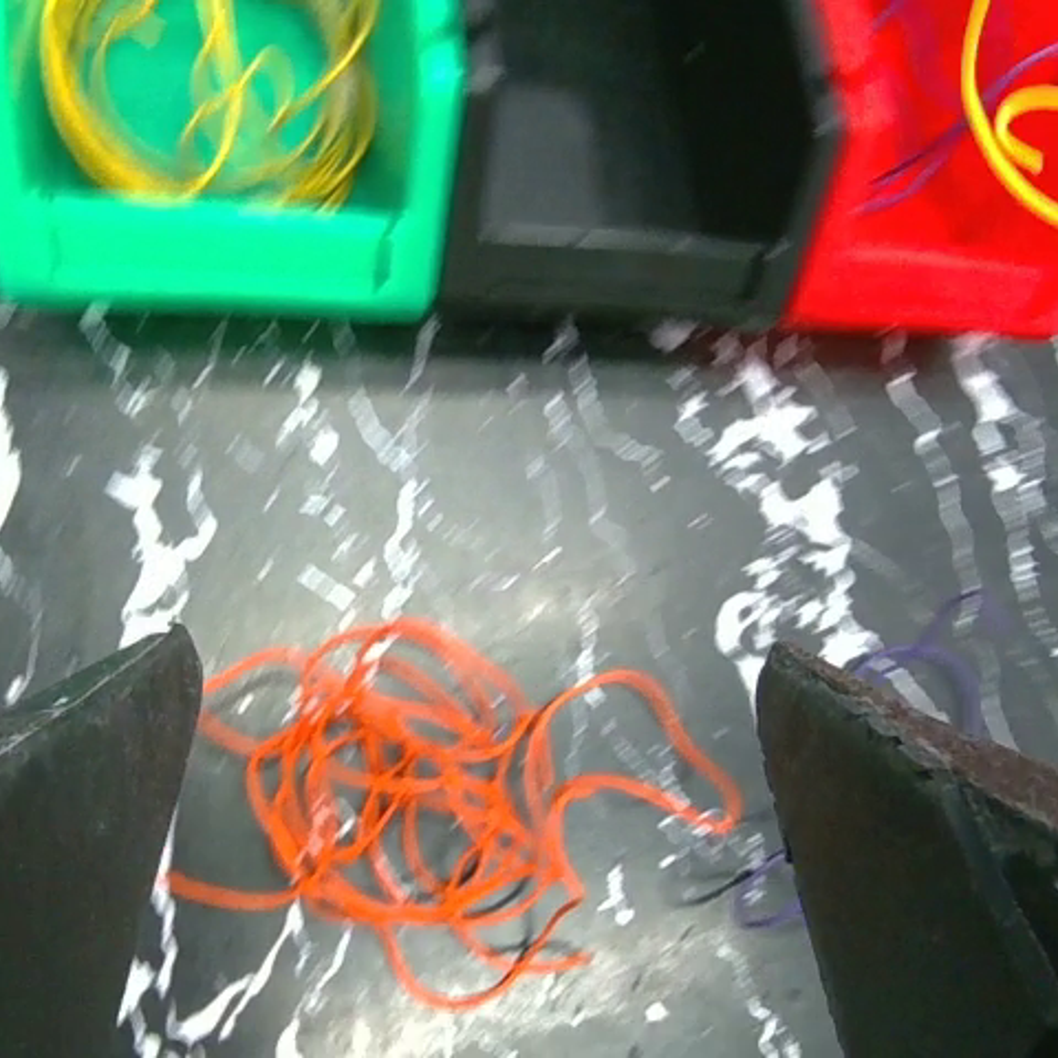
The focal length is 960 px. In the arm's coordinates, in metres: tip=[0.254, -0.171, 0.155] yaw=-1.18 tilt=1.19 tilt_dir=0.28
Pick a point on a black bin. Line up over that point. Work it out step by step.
Black bin: pixel (649, 142)
Going straight down, the gripper lands at: (345, 732)
Gap right in the picture ≈ 0.103 m
Gap up in the picture ≈ 0.220 m
Picture right, in the arm's axes = (cos(yaw), sin(yaw)) = (cos(-1.18), sin(-1.18)) = (0.381, -0.925)
Picture up, in the arm's axes = (-sin(yaw), cos(yaw)) = (0.925, 0.381)
Move = gap right · picture right + gap up · picture up = 0.103 · (0.381, -0.925) + 0.220 · (0.925, 0.381) = (0.243, -0.011) m
New position = tip + move = (0.254, -0.171) + (0.243, -0.011) = (0.497, -0.182) m
Distance to move = √(0.243² + (-0.011)²) = 0.243 m
Lined up already (within 0.02 m)? 0.243 ≥ 0.02, so no
